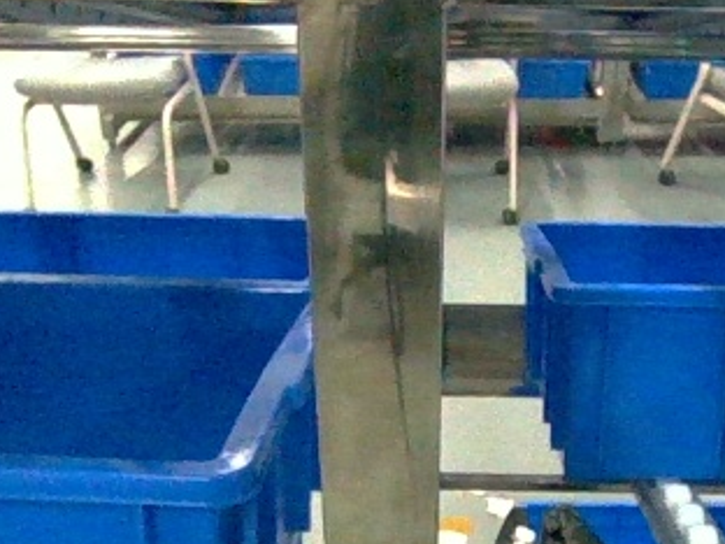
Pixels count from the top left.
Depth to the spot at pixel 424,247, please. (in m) The depth is 0.257 metres.
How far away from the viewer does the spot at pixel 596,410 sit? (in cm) Approximately 78.5 centimetres.
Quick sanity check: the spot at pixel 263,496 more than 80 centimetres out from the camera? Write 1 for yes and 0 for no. 0
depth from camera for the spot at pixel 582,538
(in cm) It's roughly 8.8 centimetres from the lens.
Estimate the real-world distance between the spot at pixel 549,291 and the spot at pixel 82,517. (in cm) Just about 46.4 centimetres.
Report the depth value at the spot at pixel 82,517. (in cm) 41.0 centimetres from the camera.
